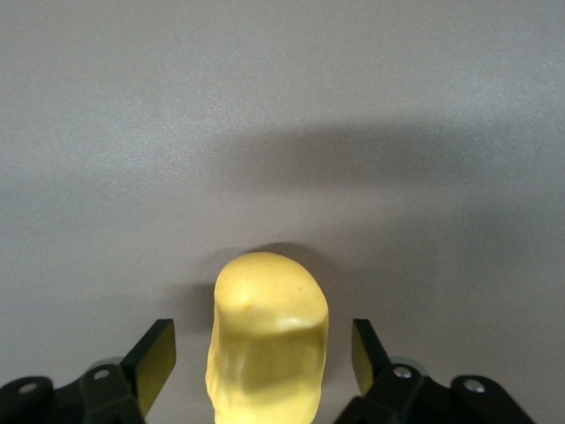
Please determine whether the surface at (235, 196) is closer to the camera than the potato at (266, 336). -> Nope.
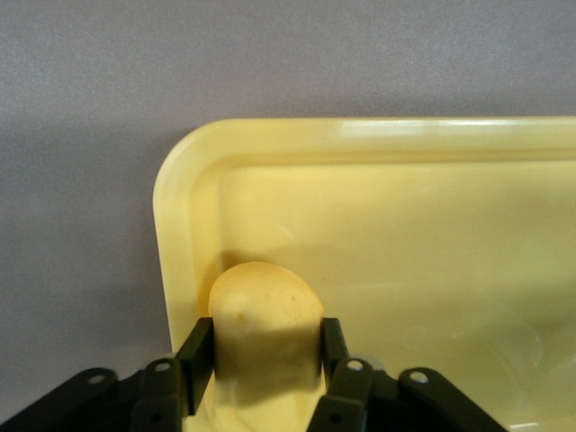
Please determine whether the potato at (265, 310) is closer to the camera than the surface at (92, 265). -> Yep.
